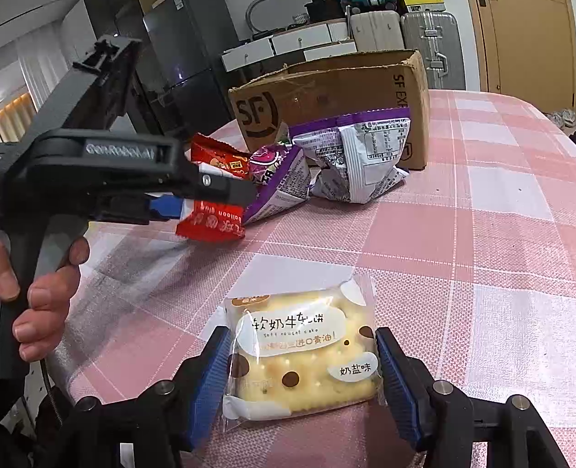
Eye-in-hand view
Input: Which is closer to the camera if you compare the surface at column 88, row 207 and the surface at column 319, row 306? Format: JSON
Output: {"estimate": "surface at column 319, row 306"}
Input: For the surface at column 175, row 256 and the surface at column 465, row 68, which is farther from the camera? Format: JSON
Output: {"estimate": "surface at column 465, row 68"}
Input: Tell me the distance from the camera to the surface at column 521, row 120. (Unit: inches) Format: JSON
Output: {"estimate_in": 11.0}
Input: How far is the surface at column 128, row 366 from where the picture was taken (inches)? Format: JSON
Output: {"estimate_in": 5.7}
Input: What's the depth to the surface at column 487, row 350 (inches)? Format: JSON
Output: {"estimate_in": 3.6}
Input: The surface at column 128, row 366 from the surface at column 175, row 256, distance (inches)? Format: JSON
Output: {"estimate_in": 4.1}
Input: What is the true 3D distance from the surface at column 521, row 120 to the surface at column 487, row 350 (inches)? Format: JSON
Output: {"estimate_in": 15.0}
